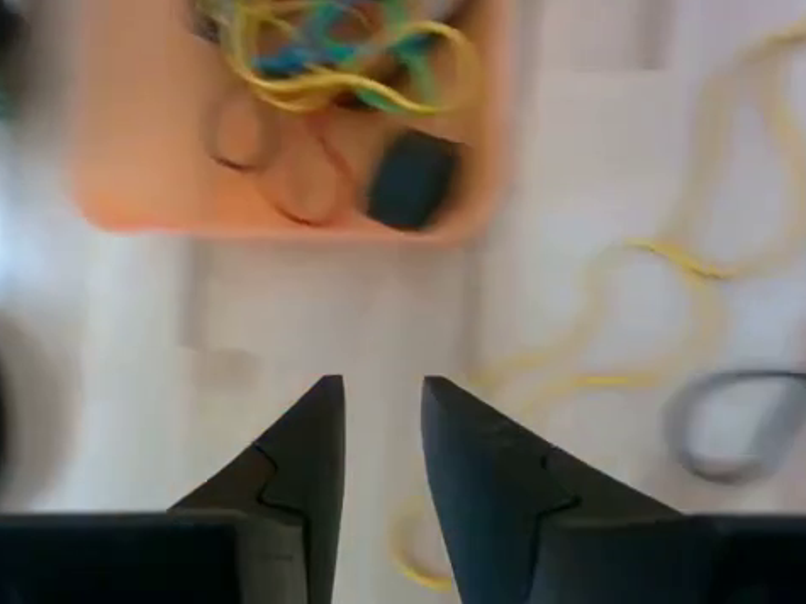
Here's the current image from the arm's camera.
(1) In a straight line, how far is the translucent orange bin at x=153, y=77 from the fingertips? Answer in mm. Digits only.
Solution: 153
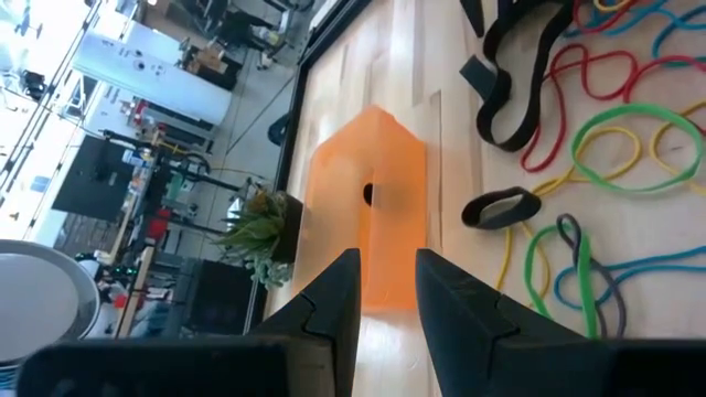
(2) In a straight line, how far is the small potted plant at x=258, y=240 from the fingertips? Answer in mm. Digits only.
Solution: 347
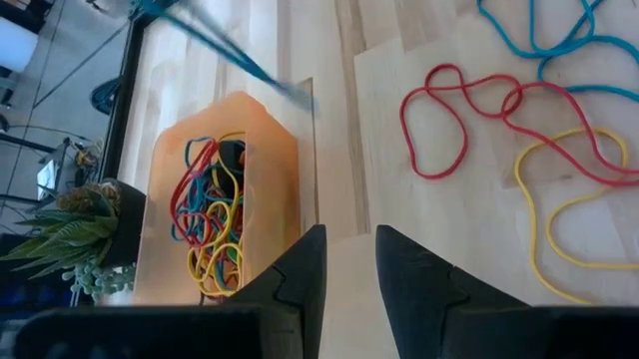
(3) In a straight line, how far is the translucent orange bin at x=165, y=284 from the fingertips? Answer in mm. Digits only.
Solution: 234
